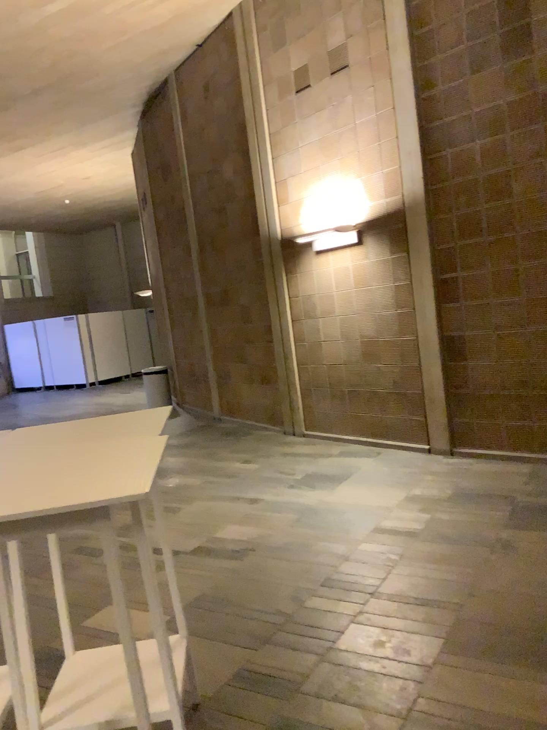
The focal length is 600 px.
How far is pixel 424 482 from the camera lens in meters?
4.69

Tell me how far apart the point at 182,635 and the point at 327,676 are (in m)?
0.67

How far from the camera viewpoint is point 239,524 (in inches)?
168

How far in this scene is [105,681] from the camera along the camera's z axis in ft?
6.80

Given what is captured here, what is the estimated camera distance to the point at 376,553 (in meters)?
3.53

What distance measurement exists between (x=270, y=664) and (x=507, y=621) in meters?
1.06

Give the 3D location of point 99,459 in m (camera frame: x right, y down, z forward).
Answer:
(-0.44, 0.26, 1.54)

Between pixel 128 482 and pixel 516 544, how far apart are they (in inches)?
111

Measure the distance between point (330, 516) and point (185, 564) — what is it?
1.09 m

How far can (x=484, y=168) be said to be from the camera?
485cm

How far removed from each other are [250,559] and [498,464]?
92.6 inches

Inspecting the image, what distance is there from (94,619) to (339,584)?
1.25 meters

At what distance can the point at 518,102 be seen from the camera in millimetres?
4570

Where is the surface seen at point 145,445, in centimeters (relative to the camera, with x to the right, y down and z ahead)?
(-34, 24, 164)

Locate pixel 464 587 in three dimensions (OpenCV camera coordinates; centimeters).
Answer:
(96, 115, 302)

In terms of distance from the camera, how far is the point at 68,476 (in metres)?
1.42

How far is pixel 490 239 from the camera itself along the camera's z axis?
16.0 ft

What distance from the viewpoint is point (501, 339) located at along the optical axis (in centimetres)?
491
